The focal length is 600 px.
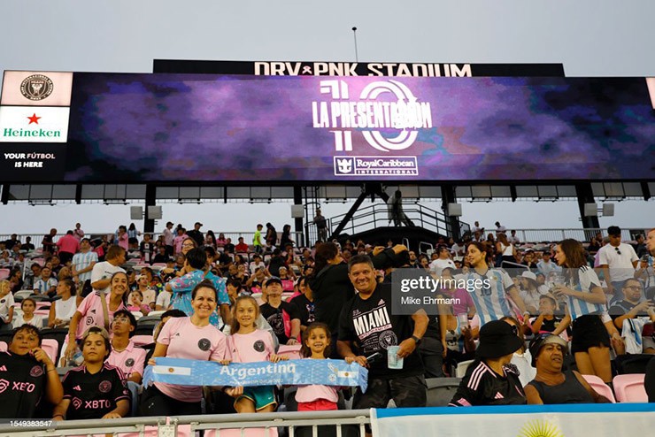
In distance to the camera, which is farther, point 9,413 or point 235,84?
point 235,84

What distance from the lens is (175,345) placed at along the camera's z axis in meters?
4.62

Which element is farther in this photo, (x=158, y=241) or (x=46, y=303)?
(x=158, y=241)

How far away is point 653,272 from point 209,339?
4637mm

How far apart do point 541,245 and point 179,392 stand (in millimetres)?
15692

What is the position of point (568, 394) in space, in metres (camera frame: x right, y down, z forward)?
(1.75, 1.28, 4.35)

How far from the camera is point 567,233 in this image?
2005 centimetres

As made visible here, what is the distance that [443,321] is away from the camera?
6062 millimetres

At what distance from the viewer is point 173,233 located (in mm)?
17219

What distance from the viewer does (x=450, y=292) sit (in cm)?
648

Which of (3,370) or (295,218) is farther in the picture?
(295,218)

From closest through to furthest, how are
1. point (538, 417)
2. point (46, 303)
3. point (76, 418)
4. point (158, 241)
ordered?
point (538, 417)
point (76, 418)
point (46, 303)
point (158, 241)

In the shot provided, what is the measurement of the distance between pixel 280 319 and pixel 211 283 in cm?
202

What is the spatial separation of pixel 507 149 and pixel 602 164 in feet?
9.79

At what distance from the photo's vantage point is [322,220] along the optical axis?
1862 cm

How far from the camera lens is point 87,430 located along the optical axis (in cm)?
348

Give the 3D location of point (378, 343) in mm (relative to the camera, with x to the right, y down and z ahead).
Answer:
(385, 948, 4539)

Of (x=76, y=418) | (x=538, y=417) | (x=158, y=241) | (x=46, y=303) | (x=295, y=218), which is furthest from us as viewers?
(x=295, y=218)

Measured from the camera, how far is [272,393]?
453 cm

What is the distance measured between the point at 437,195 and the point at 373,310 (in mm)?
17658

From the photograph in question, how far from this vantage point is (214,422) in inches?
141

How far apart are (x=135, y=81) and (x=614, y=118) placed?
586 inches

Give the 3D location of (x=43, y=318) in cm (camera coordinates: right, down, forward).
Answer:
(-402, 141, 851)
